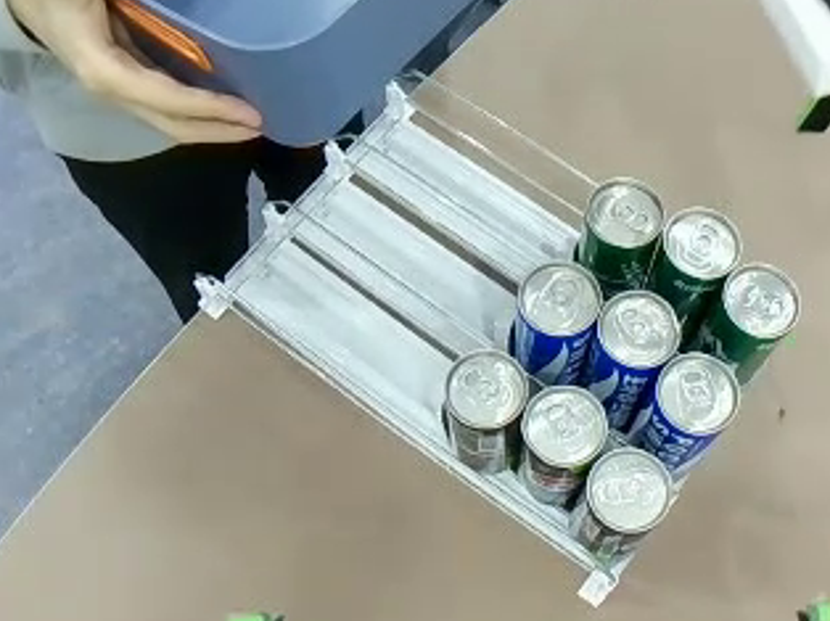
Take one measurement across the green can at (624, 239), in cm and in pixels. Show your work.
True size ≈ 4.7 cm
Edges: (584, 229), (656, 247)
Size in the image = √((656 − 584)² + (247 − 229)²) = 74 px
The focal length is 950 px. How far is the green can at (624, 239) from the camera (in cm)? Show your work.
Depth = focal length × true size / size in the image = 950 × 4.7 / 74 = 60.3 cm
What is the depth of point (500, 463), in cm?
64.1
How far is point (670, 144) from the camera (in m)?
0.799
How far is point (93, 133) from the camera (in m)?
0.748
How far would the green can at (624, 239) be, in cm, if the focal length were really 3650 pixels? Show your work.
Depth = focal length × true size / size in the image = 3650 × 4.7 / 74 = 231.8 cm
